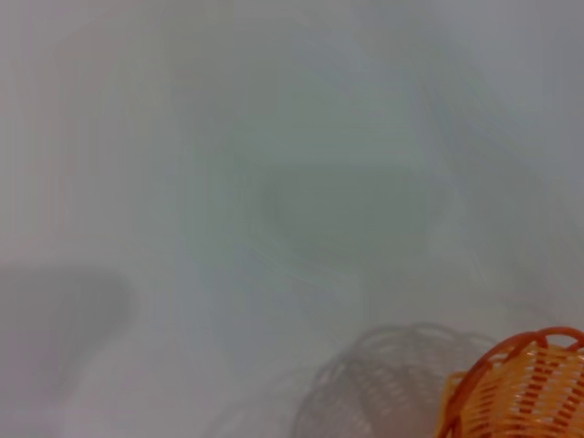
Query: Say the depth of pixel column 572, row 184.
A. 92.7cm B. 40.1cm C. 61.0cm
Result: B
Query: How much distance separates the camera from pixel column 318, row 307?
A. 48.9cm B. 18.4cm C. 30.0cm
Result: C
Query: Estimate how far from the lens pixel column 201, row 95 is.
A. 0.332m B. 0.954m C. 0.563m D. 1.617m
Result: A
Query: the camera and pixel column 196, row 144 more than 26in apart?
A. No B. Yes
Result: A
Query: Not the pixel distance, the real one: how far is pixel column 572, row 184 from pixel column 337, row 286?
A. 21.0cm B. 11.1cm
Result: A
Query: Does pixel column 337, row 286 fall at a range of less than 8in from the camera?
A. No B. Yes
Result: A
